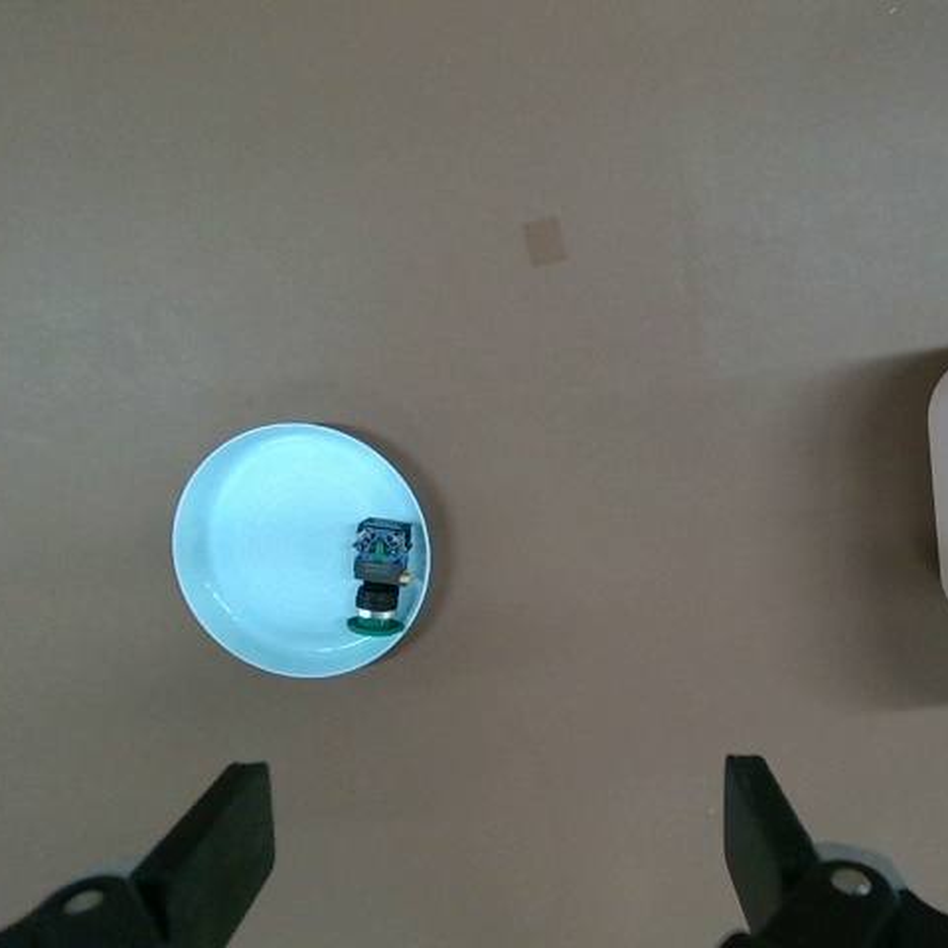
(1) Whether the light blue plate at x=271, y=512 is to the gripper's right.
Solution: No.
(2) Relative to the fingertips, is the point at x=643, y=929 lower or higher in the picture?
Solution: Lower.
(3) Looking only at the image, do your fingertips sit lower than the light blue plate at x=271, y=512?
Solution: Yes.
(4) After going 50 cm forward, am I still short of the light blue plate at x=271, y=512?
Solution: No.
